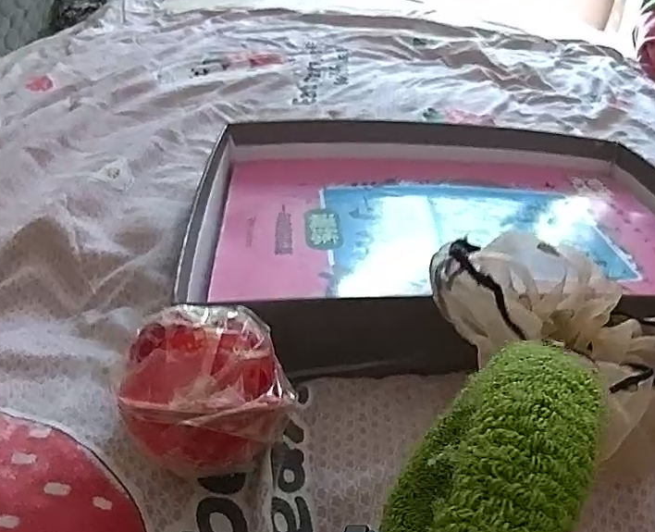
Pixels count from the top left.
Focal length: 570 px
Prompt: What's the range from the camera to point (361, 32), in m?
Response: 0.791 m.

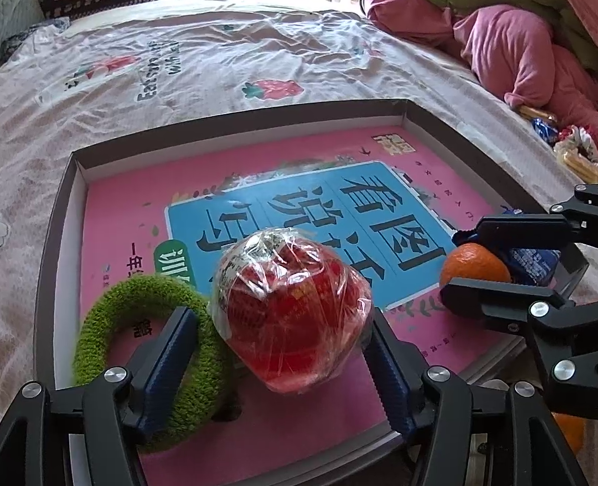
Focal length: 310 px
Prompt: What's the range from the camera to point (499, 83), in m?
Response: 0.490 m.

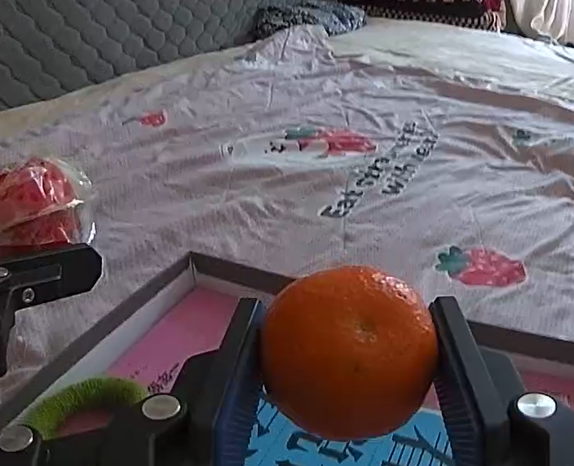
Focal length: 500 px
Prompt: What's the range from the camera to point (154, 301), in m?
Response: 0.339 m.

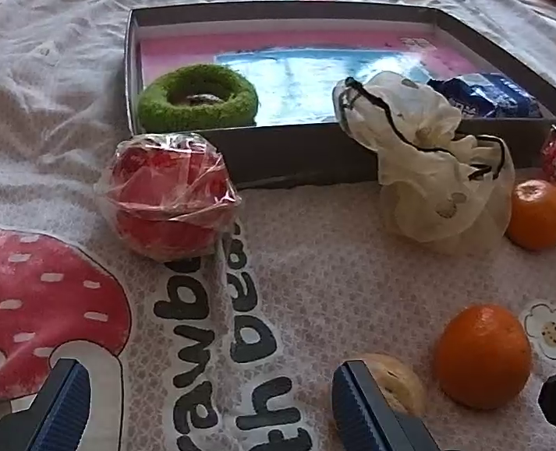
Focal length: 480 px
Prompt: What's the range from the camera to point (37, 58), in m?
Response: 0.325 m.

